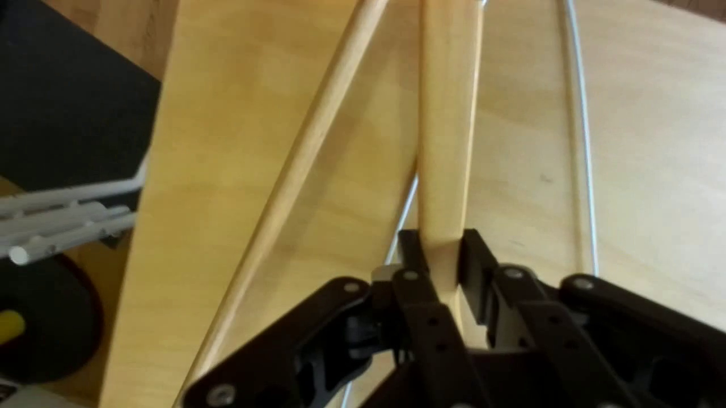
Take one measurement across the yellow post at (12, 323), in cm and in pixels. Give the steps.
Real span ≈ 6.3 cm
Edge pixels: (12, 310), (12, 339)
Apparent span = 339 - 310 = 29 px
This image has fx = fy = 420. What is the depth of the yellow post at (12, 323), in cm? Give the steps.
Distance = focal length * real span / apparent span = 420 * 6.3 / 29 = 91.2 cm
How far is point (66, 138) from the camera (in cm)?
93.6
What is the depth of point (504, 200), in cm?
18.1
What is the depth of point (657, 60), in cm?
16.9
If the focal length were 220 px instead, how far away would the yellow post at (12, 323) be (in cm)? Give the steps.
Distance = focal length * real span / apparent span = 220 * 6.3 / 29 = 47.8 cm
